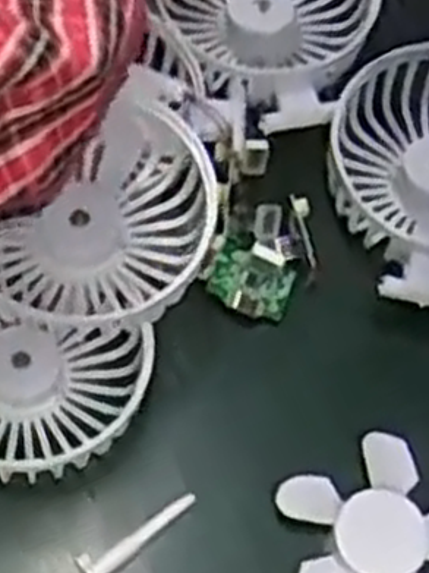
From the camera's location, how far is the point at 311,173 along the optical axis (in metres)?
0.433

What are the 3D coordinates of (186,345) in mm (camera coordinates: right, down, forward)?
(-11, 22, 417)

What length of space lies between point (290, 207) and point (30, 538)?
0.158 metres

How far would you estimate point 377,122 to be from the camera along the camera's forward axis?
0.457m

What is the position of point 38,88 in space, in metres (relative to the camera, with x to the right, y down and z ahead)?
(-0.036, -0.040, 0.225)

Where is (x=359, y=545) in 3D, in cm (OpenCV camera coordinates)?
(4.9, 8.8, 37.9)

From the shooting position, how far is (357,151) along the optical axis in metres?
0.450

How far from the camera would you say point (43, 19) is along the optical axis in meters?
0.247

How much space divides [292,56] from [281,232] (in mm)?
86

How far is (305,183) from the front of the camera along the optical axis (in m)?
0.433

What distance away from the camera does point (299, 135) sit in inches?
17.01

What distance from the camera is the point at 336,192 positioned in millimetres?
436

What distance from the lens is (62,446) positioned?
1.285 ft

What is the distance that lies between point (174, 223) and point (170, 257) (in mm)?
12

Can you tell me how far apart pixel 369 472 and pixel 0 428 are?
13.1 cm

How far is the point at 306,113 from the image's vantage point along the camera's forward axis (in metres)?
0.433

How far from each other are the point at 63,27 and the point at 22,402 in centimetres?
17.6

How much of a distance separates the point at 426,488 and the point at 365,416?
33 mm
